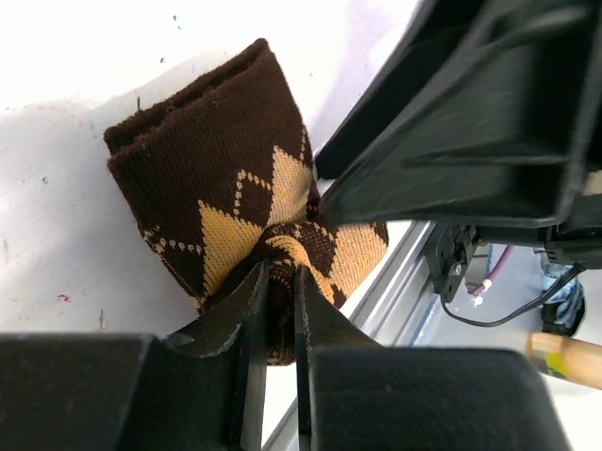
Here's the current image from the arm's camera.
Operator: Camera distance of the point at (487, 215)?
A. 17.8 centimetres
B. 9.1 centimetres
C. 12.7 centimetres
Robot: C. 12.7 centimetres
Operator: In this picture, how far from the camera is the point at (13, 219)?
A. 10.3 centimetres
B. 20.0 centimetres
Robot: A. 10.3 centimetres
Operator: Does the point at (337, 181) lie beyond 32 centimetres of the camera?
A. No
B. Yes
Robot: A. No
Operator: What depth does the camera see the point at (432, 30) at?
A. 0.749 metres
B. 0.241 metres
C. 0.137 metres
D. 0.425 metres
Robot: C. 0.137 metres
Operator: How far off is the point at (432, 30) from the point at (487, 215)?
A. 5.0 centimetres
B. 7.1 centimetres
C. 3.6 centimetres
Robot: B. 7.1 centimetres
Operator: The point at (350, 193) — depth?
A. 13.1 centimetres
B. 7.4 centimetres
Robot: A. 13.1 centimetres
